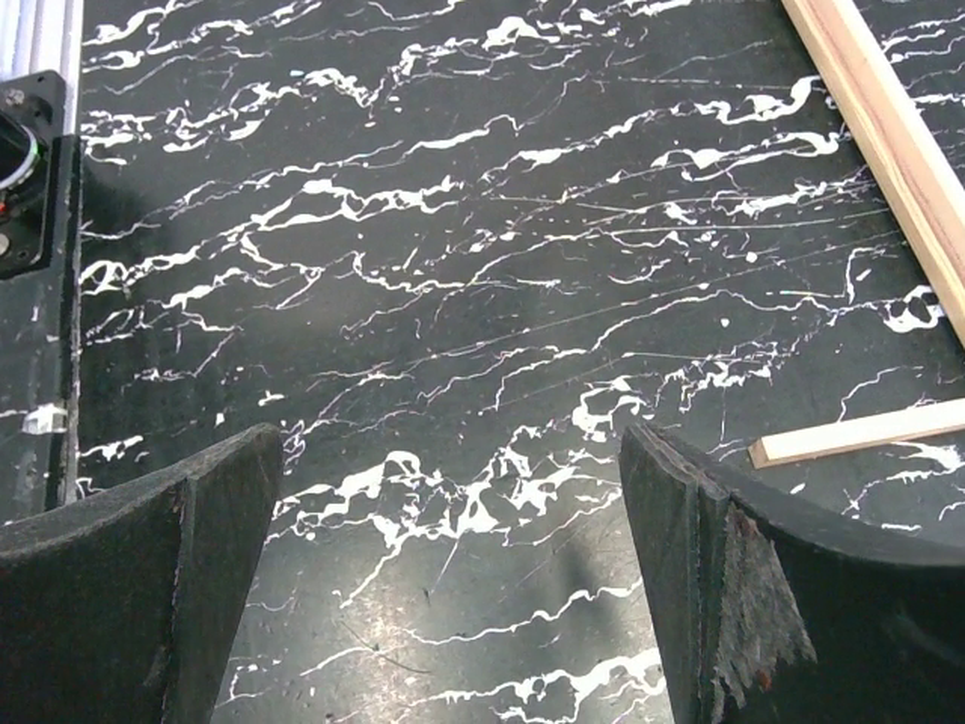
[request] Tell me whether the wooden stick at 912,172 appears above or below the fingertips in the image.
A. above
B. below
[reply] A.
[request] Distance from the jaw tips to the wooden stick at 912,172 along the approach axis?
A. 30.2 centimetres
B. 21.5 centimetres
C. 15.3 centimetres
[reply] B.
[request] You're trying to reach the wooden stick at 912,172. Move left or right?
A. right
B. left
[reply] A.
